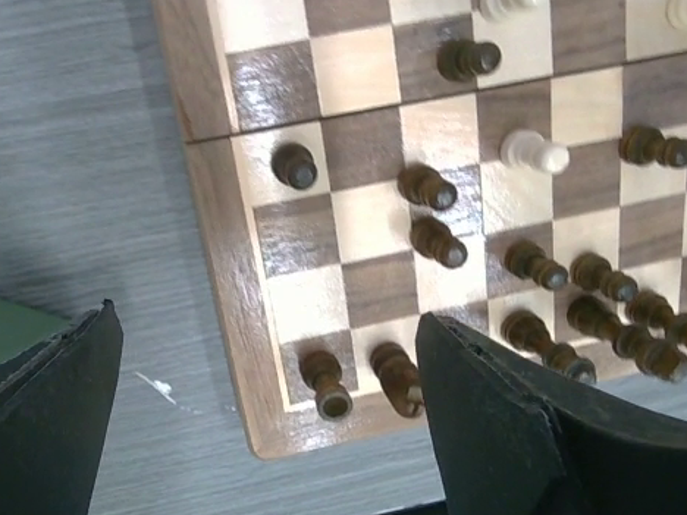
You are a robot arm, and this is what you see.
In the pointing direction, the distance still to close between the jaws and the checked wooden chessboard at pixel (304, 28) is 11.1 cm.
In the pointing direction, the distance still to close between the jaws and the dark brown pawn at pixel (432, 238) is 6.4 cm.
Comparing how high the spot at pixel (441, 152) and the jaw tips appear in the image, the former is higher.
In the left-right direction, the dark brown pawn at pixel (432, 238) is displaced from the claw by 6.0 cm to the right.
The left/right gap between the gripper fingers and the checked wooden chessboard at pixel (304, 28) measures 1.1 cm to the right.
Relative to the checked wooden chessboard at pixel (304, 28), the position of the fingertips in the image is lower.
